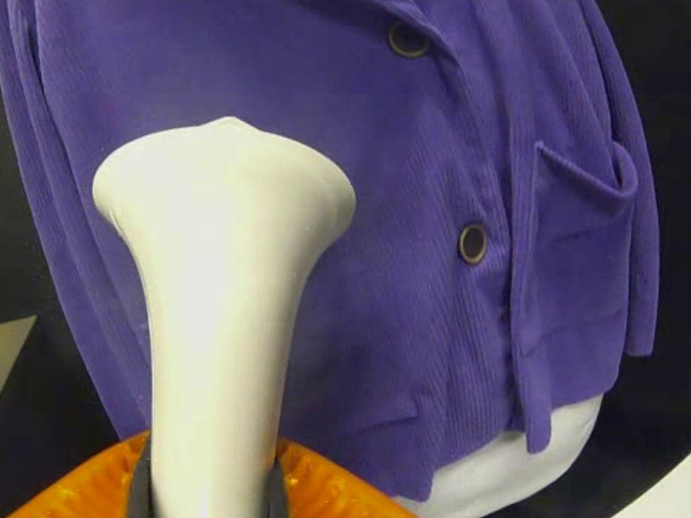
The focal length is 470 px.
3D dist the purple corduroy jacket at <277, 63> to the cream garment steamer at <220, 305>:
6.1 inches
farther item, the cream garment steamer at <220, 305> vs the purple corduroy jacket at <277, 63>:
the purple corduroy jacket
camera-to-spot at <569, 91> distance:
8.9 inches
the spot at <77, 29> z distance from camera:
6.7 inches
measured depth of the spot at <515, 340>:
10.5 inches
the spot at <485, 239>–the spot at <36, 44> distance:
10.6 inches
